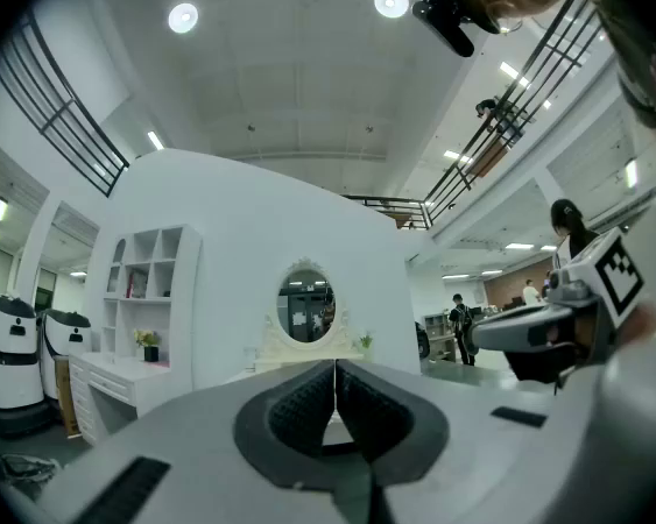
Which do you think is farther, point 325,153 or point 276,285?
point 325,153

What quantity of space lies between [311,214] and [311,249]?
0.380 metres

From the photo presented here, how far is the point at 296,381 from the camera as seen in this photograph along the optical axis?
0.244 ft

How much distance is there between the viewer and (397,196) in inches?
234.31

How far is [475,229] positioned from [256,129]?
5945 millimetres

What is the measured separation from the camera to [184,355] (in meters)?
1.028

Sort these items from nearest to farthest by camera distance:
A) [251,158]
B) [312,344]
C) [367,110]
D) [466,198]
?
1. [312,344]
2. [466,198]
3. [367,110]
4. [251,158]

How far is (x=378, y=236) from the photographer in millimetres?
1643

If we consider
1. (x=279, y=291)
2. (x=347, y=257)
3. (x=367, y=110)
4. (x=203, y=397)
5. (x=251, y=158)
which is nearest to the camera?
(x=203, y=397)

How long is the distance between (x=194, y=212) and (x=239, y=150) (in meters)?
4.389

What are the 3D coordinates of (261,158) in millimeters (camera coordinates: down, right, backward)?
(-3342, -2137, -5035)

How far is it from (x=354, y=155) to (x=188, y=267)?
228.51 inches

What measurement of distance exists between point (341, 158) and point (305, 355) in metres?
5.895

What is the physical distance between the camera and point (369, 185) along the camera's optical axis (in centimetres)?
636.1

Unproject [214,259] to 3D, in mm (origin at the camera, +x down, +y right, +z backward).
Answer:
(-34, -1017, -1423)

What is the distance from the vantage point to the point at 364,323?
52.03 inches

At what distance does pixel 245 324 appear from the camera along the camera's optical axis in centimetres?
125.7

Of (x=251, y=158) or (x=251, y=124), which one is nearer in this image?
(x=251, y=124)

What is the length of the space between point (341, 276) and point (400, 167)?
5.289m

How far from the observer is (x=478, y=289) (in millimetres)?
5128

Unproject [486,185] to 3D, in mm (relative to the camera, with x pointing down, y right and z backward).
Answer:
(-1228, 2463, -2056)

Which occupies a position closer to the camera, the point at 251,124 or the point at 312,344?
the point at 312,344

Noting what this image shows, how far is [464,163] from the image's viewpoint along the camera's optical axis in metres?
2.771
